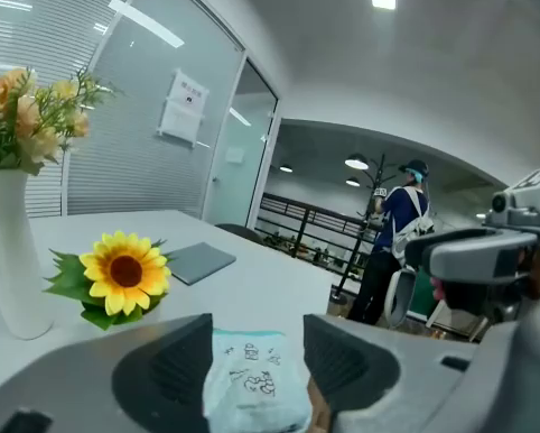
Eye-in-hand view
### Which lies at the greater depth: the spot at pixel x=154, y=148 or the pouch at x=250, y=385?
the spot at pixel x=154, y=148

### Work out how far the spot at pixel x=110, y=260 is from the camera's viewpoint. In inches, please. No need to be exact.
approx. 5 inches

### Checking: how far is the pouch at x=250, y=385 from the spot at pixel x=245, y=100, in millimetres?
approx. 2333 millimetres

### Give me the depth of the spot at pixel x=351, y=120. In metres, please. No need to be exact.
approx. 1.94 metres

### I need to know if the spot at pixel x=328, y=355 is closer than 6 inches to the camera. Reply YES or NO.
YES

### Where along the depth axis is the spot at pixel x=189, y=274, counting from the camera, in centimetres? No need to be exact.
approx. 38 centimetres

